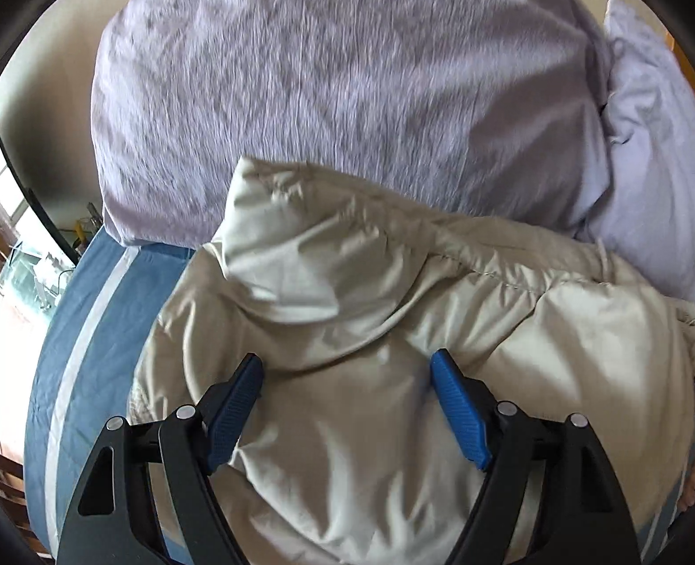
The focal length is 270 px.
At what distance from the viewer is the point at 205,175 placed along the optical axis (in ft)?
0.629

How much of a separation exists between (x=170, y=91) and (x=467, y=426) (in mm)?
280

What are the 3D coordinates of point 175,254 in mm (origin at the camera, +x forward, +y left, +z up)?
(249, 183, 30)

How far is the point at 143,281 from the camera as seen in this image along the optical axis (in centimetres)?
22.9

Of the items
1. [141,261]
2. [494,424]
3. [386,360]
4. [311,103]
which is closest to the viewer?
[494,424]

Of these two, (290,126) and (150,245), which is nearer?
(290,126)

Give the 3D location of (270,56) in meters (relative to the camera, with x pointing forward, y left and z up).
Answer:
(0.130, 0.052, 0.151)

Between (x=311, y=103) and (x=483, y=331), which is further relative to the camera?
(x=311, y=103)

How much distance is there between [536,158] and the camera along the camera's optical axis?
0.529 ft

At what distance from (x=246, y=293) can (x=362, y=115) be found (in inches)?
5.01

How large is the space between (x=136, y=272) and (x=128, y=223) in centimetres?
5.6

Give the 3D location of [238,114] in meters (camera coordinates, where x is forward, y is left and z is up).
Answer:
(0.156, 0.077, 0.119)

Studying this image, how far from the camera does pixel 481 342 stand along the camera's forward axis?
0.118 metres

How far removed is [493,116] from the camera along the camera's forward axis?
13.9 cm

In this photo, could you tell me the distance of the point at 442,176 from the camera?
0.562 feet

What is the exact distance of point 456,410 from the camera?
8.3 centimetres

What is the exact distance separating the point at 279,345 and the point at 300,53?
17.8 centimetres

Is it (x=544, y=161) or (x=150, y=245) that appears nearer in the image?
(x=544, y=161)

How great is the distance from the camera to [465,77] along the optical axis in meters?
0.126

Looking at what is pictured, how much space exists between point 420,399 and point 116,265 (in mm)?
344

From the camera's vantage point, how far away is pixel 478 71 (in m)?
0.123

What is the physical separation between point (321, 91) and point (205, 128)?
94 mm

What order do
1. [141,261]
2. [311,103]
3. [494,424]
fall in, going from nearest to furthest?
[494,424] < [311,103] < [141,261]
